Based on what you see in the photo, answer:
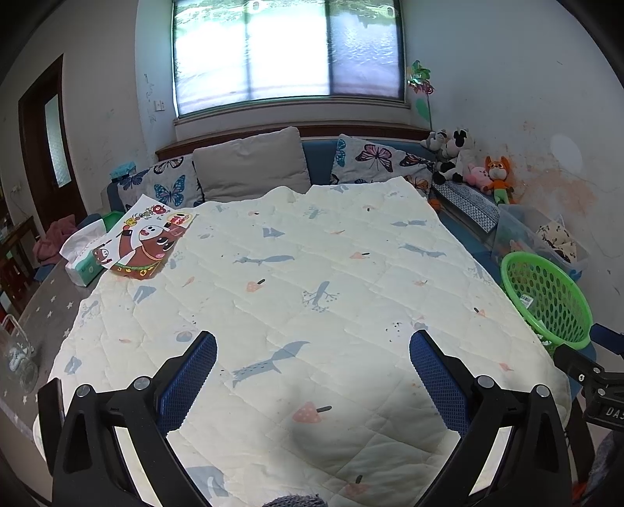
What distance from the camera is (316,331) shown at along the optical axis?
0.938 ft

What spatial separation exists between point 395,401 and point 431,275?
0.726ft

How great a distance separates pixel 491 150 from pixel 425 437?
1.451m

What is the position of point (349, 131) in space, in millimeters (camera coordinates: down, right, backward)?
(-905, 257, -1433)

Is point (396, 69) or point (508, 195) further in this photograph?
point (396, 69)

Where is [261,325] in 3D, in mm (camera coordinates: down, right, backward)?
(76, -63, -297)

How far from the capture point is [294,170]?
3.885 feet

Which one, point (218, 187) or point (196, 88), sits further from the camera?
point (196, 88)

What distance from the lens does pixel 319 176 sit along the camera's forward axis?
1288mm

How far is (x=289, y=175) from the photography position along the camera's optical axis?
3.883 ft

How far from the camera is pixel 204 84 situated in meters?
1.464

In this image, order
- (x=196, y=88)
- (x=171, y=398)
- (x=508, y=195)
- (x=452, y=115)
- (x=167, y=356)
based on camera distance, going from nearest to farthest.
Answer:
(x=171, y=398), (x=167, y=356), (x=508, y=195), (x=452, y=115), (x=196, y=88)

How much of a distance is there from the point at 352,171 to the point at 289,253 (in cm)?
95.6

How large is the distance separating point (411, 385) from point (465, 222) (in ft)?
3.849

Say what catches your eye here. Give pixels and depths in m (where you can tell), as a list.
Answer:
- cartoon-printed flat packet (150,242): 0.453 m
- tissue pack (84,257)
- grey pillow (250,164): 1.128 m
- basket (554,296)
- quilted cream cover (312,273): 0.372 m
- glass jar (18,363)

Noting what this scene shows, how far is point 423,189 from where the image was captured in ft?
4.010

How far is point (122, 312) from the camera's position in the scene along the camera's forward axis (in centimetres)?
31.0

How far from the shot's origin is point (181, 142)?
143.8cm
